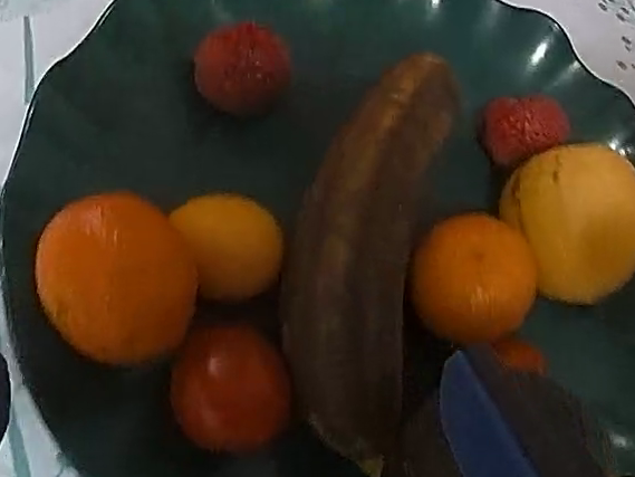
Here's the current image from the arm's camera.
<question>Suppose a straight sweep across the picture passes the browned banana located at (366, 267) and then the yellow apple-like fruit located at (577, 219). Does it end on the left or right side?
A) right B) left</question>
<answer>A</answer>
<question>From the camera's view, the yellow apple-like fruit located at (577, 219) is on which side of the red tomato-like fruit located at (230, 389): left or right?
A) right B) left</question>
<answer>A</answer>
